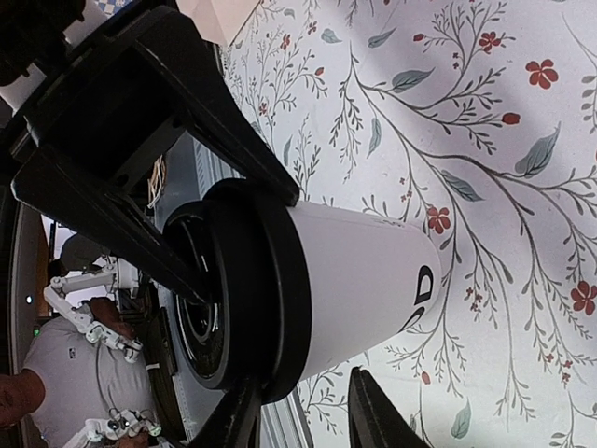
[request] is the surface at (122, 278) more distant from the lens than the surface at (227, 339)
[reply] yes
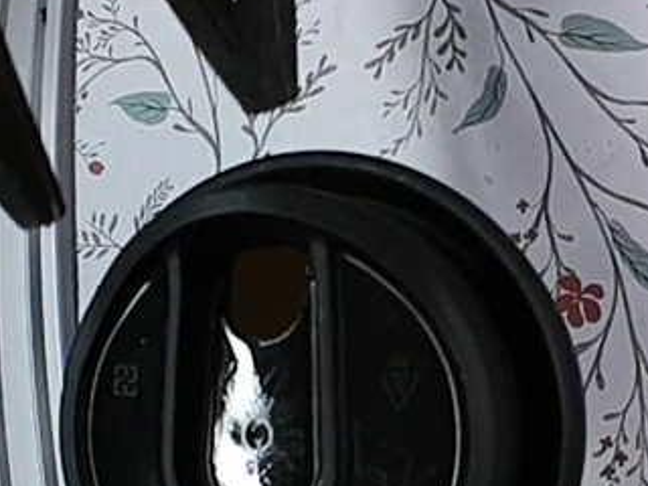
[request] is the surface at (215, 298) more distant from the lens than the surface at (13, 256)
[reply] no
